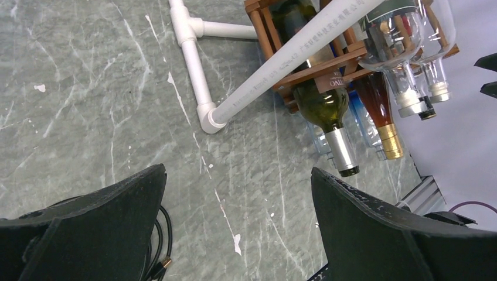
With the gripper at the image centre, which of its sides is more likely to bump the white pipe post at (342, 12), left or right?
Right
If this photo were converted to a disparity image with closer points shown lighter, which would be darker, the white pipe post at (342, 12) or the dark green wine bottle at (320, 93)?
The dark green wine bottle
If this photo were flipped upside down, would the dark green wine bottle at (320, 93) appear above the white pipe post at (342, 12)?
Yes
